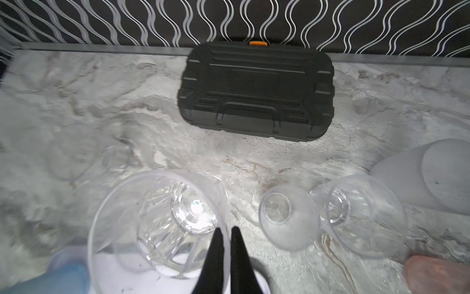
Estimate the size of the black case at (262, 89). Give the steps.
Physical size ≈ 24.2 cm
Edge pixels: (181, 79), (332, 98)
Apparent size = √((332 - 181)² + (98 - 79)²) = 152 px
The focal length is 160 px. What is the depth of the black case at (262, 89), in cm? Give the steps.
Distance from the camera = focal length × physical size / apparent size = 160 × 24.2 / 152 = 25.5 cm
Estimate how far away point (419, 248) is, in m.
0.25
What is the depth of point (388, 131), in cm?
29.2
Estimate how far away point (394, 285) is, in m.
0.24
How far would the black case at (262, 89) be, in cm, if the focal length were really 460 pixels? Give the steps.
Distance from the camera = focal length × physical size / apparent size = 460 × 24.2 / 152 = 73.2 cm
